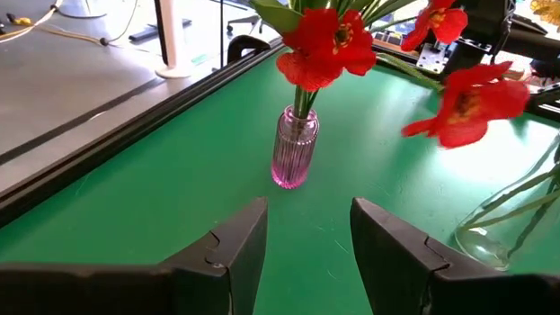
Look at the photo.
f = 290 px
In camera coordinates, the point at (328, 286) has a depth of 25 centimetres.
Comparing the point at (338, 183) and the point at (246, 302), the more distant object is the point at (338, 183).
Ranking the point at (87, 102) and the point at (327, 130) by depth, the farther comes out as the point at (87, 102).
